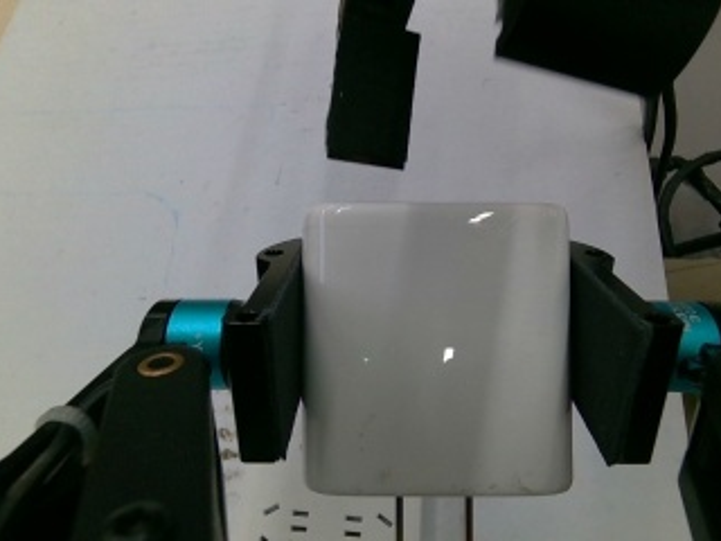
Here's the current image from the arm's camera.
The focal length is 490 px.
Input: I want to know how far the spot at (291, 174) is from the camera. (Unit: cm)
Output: 33.0 centimetres.
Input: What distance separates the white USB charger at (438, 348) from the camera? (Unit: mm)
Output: 84 millimetres.
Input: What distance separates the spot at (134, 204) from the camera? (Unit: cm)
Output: 34.1 centimetres.
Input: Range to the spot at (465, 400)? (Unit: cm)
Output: 8.4 centimetres.
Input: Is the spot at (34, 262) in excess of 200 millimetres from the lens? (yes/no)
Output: Yes.
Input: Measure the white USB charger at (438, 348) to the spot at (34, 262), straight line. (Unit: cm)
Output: 34.1 centimetres.
